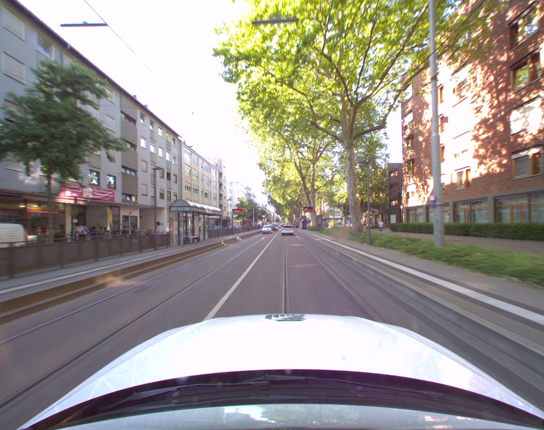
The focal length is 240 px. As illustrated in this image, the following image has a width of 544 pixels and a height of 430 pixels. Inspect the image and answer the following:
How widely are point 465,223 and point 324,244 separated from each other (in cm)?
1387

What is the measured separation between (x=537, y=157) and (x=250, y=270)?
20285 millimetres

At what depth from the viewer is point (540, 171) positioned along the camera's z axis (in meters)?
15.4

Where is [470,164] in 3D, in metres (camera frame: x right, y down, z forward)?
(17.38, -4.34, 20.69)

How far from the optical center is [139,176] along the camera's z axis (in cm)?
2826

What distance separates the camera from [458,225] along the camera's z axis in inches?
768

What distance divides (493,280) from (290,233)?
27389mm

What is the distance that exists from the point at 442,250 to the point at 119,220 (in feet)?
87.8

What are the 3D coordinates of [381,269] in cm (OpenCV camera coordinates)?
(277, 136, 598)

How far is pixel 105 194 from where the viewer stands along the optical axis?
2110cm

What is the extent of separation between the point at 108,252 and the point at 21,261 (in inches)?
129

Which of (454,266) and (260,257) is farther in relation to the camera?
(260,257)

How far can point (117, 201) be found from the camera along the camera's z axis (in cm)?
2440

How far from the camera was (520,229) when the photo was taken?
46.8ft

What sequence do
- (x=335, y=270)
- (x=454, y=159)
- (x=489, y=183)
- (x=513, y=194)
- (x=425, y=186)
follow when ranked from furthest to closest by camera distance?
1. (x=425, y=186)
2. (x=454, y=159)
3. (x=489, y=183)
4. (x=513, y=194)
5. (x=335, y=270)

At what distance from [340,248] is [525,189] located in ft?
49.0

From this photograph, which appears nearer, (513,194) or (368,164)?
(368,164)

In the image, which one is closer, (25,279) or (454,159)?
(25,279)

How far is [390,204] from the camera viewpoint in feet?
175

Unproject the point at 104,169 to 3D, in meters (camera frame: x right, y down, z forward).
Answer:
(-15.26, -4.04, 22.99)

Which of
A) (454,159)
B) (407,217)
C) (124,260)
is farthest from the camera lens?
(407,217)

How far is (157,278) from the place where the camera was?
7.52 meters

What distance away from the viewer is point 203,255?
12.7 metres
